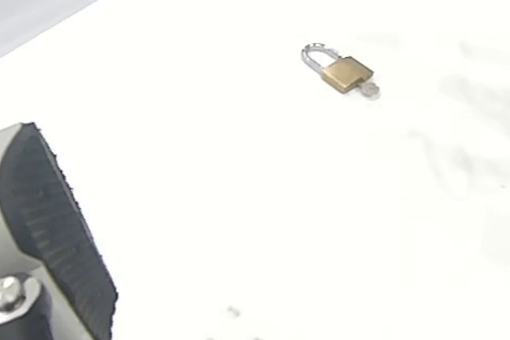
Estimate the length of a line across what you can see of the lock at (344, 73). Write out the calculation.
True size ≈ 8.8 cm
Edge pixels: (302, 52), (378, 90)
Size in pixels = √((378 − 302)² + (90 − 52)²) = 85 px
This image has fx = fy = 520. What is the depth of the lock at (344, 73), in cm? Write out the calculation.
Depth = focal length × true size ÷ size in pixels = 520 × 8.8 ÷ 85 = 53.8 cm
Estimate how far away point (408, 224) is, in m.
0.401
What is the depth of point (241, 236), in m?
0.369
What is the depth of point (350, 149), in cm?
44.8
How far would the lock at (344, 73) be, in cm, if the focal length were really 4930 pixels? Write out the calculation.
Depth = focal length × true size ÷ size in pixels = 4930 × 8.8 ÷ 85 = 510.4 cm
